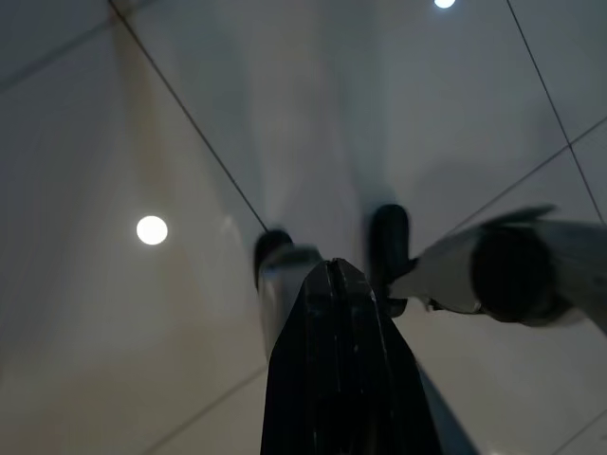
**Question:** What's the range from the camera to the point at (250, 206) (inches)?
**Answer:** roughly 23.1 inches

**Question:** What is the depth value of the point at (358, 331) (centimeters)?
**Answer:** roughly 7.3 centimeters

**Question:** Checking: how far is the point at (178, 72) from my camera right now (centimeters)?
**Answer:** roughly 54.5 centimeters

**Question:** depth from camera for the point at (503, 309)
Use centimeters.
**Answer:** roughly 32.1 centimeters

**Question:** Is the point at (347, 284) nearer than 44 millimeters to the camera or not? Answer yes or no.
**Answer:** no

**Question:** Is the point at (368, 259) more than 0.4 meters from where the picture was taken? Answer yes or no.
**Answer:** yes

